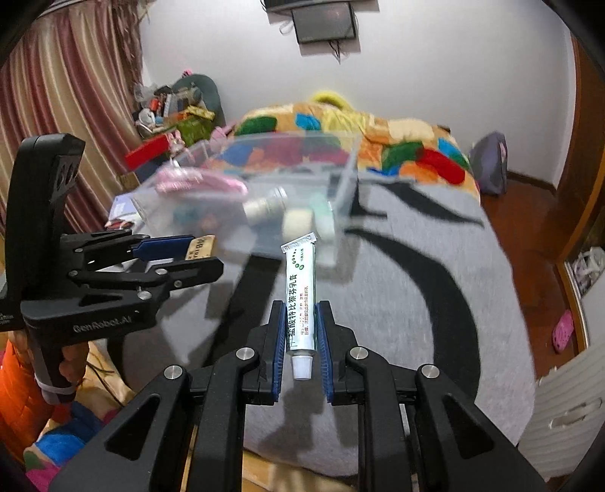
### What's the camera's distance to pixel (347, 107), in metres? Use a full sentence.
The camera is separated from pixel (347, 107) by 1.415m.

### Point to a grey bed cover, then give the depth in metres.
(416, 303), 0.165m

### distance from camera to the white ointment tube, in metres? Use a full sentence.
Seen from the camera, the white ointment tube lies at a depth of 0.119m.

